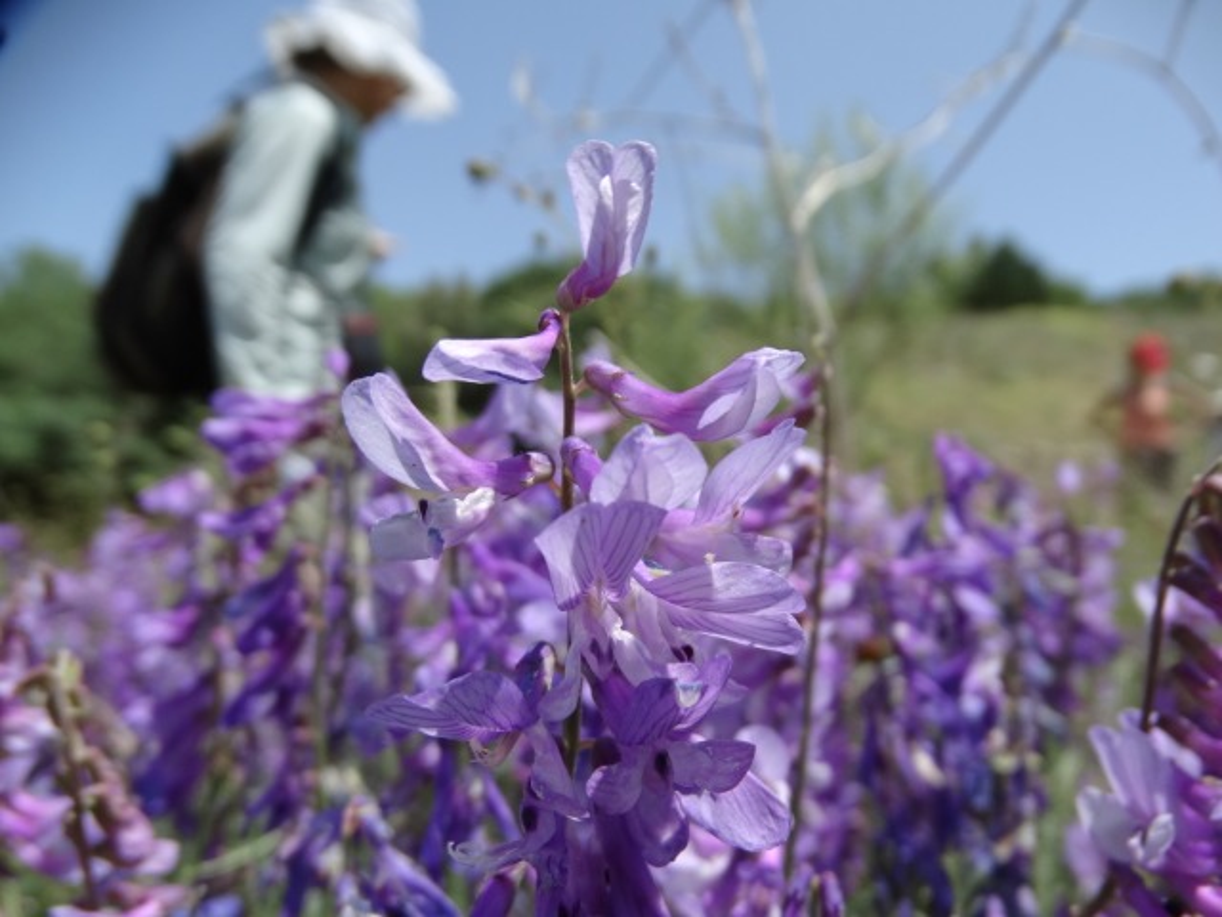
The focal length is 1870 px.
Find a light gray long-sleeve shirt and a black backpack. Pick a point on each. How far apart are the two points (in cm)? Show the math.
Light gray long-sleeve shirt: at (270, 249), depth ≈ 272.1 cm
Black backpack: at (174, 274), depth ≈ 286.3 cm
Difference across the image ≈ 17.3 cm
Depth difference = 286.3 − 272.1 = 14.2 cm
Straight-line distance = √(difference across the image² + depth difference²) = √(17.3² + 14.2²) = 22.4 cm
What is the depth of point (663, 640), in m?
1.308
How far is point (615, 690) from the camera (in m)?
1.303
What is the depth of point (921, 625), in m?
1.682
